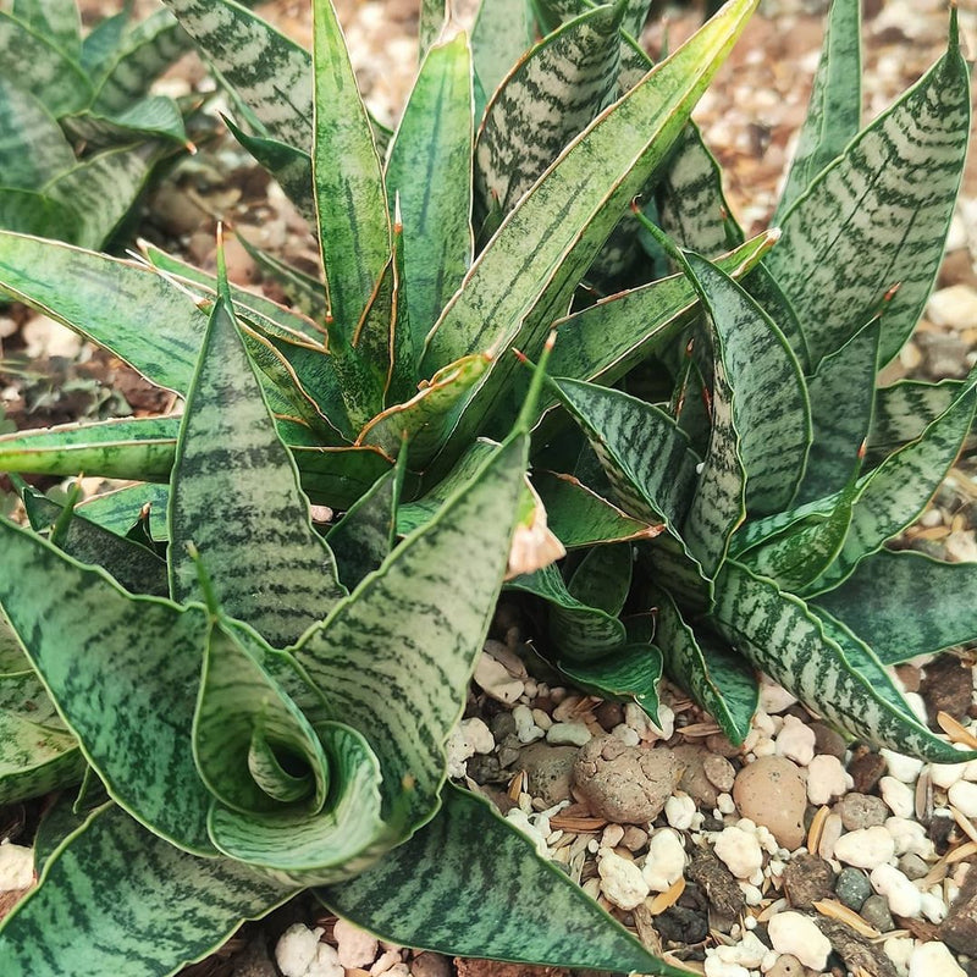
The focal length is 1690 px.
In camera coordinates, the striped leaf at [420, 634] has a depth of 34 centimetres.
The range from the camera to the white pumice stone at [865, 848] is 42 centimetres.
